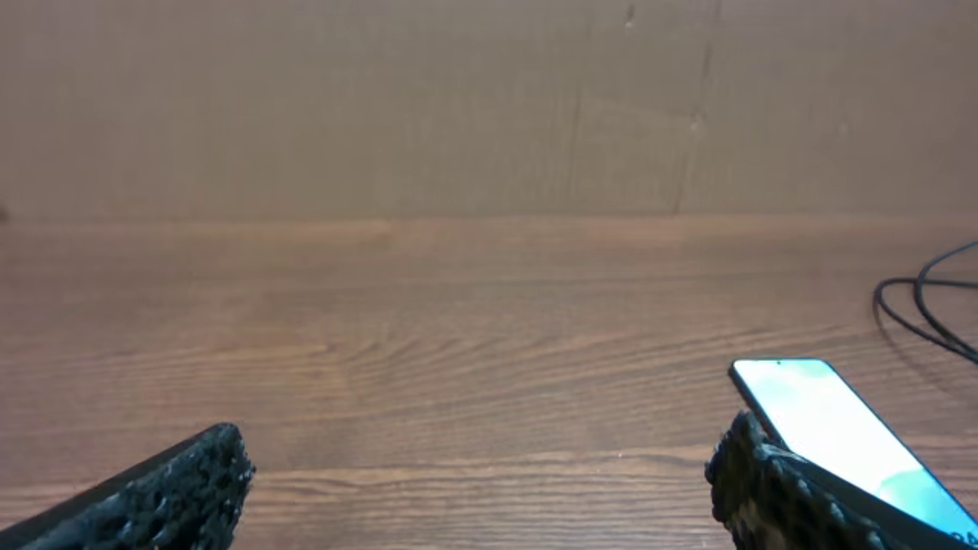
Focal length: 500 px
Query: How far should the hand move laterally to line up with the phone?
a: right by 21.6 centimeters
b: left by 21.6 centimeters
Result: a
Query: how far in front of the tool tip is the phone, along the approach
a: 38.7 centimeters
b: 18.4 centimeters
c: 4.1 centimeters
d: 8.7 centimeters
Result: b
